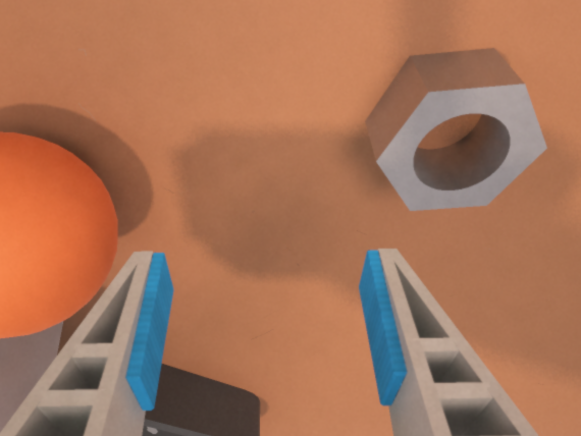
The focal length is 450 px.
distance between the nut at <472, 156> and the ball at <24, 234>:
12cm
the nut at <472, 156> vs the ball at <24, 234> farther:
The nut
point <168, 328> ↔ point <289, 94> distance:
13cm
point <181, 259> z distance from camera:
18cm
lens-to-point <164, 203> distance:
16cm
